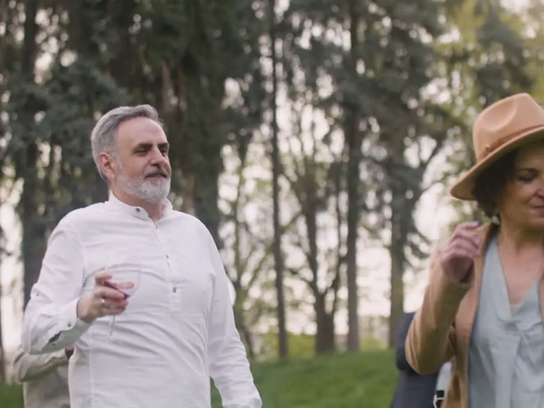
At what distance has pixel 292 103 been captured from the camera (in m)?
25.7

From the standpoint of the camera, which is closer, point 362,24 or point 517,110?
point 517,110

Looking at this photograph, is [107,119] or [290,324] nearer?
[107,119]

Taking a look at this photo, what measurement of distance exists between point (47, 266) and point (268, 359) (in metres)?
17.4

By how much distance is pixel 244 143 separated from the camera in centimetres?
2378

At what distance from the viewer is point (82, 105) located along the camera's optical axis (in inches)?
708

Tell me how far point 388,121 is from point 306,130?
5116mm

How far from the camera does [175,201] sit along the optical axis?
1967 centimetres

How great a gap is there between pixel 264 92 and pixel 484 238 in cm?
2064

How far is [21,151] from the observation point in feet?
57.2

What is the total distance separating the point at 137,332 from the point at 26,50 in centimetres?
1649

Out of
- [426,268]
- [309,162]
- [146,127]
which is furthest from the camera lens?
[309,162]

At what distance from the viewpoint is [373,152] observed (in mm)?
24156

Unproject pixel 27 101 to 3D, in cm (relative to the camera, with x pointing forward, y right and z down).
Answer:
(1761, -405, -170)

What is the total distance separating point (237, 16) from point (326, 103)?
399 cm

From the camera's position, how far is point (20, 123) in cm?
1748

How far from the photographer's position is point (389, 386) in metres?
15.6

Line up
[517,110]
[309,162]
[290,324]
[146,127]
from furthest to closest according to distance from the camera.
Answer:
1. [290,324]
2. [309,162]
3. [146,127]
4. [517,110]

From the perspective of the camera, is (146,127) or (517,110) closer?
(517,110)

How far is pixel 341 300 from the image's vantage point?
36877 mm

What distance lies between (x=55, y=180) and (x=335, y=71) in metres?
8.27

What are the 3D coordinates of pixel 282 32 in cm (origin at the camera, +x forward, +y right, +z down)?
(2454, 24, -395)

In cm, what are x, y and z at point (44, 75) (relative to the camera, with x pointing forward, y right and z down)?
(1900, -407, -231)
